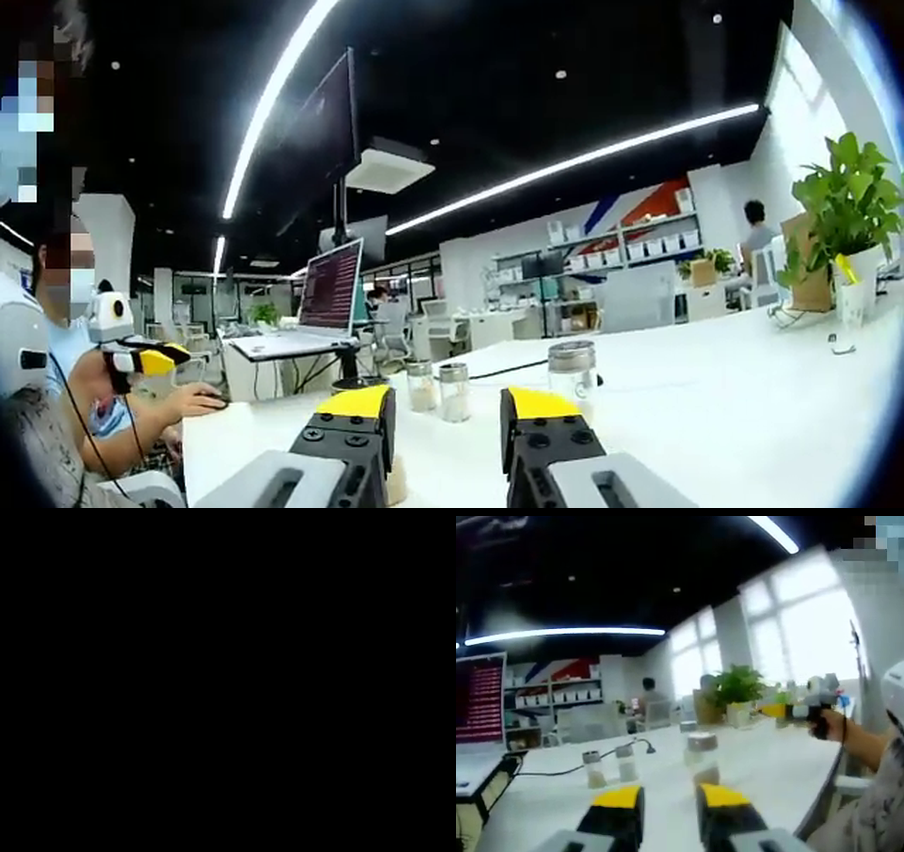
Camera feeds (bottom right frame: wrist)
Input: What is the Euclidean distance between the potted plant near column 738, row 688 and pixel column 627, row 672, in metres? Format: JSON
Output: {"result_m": 4.74}
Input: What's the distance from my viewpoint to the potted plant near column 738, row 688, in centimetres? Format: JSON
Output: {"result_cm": 114}
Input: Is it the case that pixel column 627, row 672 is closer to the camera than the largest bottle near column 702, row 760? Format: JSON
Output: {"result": false}
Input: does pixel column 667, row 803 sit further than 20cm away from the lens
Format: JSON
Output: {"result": true}
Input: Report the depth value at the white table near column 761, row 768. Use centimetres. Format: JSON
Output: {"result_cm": 42}
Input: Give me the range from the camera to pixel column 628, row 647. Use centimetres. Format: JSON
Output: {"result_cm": 556}
